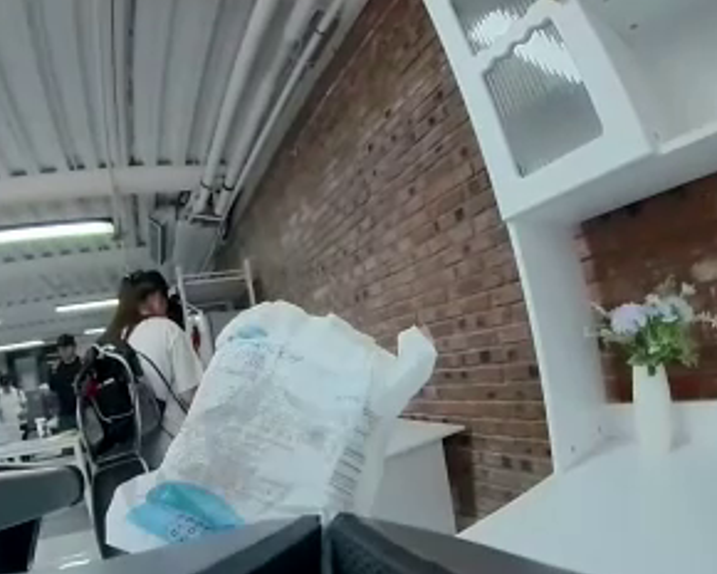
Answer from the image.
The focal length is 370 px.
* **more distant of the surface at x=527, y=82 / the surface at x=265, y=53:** The surface at x=265, y=53
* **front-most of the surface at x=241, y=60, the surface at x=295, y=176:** The surface at x=241, y=60
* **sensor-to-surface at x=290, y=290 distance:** 8ft
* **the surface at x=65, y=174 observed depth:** 8ft
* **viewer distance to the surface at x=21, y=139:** 6ft
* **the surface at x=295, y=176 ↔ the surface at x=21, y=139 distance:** 7ft
